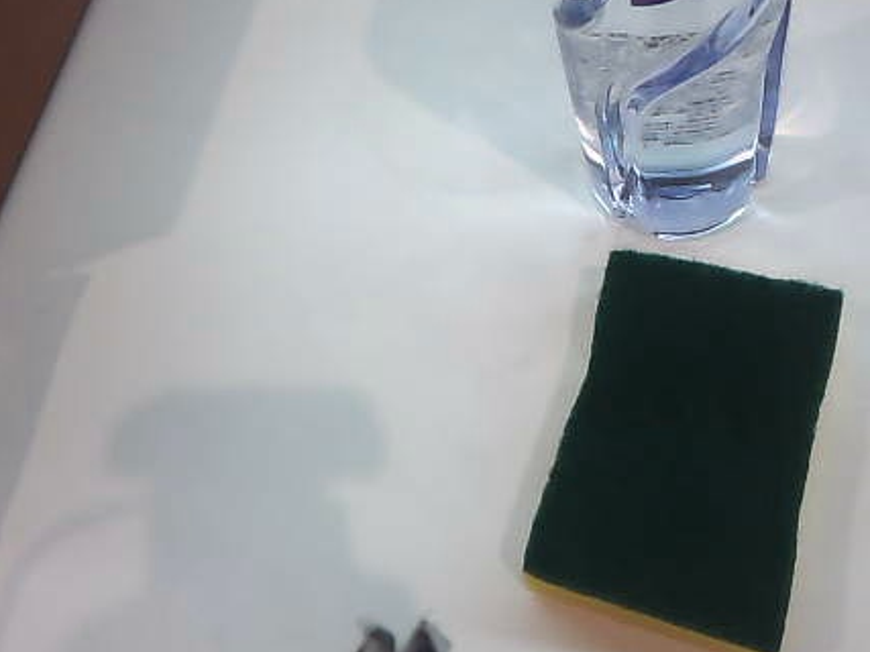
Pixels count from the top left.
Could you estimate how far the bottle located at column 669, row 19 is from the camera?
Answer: ~20.9 centimeters
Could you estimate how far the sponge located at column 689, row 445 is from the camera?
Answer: ~25.7 centimeters
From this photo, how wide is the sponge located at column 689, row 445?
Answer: ~6.6 centimeters
